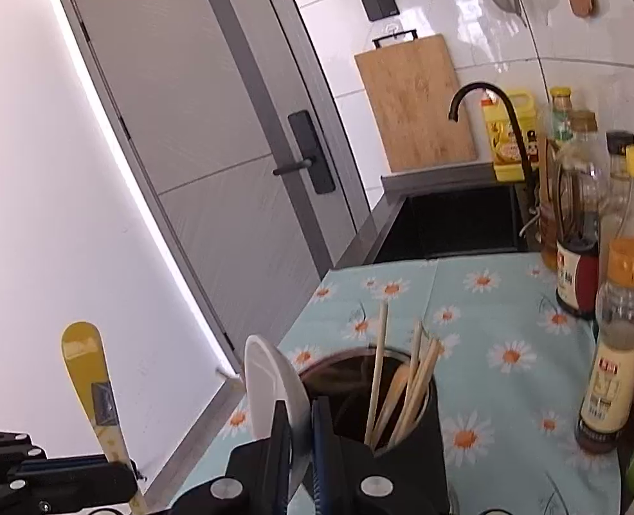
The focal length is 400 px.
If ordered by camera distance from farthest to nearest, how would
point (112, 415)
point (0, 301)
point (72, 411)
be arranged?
point (72, 411) > point (0, 301) > point (112, 415)

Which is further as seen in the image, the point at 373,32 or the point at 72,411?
the point at 72,411

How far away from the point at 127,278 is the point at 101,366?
157.0 centimetres

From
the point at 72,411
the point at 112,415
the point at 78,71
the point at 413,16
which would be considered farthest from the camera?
the point at 78,71

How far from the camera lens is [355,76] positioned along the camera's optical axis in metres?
1.056

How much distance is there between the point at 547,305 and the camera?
0.485 m

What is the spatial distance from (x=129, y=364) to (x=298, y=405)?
1.619 metres

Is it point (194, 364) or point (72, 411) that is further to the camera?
point (194, 364)

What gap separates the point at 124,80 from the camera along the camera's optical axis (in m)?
1.322

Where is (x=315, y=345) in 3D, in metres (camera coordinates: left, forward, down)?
(0.002, 0.582, 0.132)

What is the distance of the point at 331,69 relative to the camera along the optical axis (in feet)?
3.514

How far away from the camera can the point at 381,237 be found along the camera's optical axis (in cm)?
87.7

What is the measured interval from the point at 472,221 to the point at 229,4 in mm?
999

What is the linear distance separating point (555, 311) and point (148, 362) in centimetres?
157.5

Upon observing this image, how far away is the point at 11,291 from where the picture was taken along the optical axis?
1.081 m

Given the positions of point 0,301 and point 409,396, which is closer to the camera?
point 409,396

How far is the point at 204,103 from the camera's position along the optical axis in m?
1.284

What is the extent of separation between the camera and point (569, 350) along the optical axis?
39.8 cm

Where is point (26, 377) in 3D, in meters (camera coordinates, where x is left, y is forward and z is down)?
(1.033, 1.073, 0.386)

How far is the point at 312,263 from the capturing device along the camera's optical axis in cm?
146.8

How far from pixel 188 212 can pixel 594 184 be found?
1.457m

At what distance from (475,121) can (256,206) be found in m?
0.815

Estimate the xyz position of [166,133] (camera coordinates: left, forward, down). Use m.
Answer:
(0.567, 1.398, -0.495)
